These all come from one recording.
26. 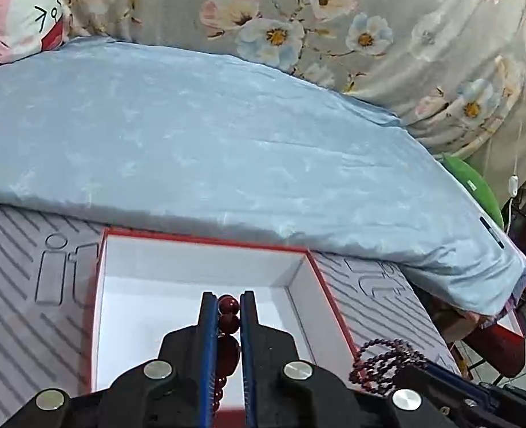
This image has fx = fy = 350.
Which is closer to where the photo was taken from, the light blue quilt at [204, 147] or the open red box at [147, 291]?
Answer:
the open red box
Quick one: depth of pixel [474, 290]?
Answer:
roughly 61.5 centimeters
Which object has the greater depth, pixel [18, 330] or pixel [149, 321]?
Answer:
pixel [149, 321]
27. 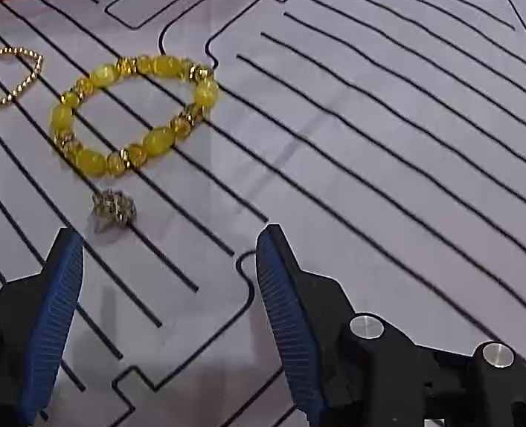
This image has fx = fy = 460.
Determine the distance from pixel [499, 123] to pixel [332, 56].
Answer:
roughly 8.7 centimeters
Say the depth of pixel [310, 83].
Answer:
roughly 20.3 centimeters
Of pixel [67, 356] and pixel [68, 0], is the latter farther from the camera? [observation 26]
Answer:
yes
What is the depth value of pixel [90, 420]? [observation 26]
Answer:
roughly 5.9 centimeters
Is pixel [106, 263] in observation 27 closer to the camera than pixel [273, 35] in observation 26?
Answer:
yes
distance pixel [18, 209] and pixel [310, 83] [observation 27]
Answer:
roughly 14.2 centimeters
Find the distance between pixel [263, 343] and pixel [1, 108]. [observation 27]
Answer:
roughly 17.1 centimeters
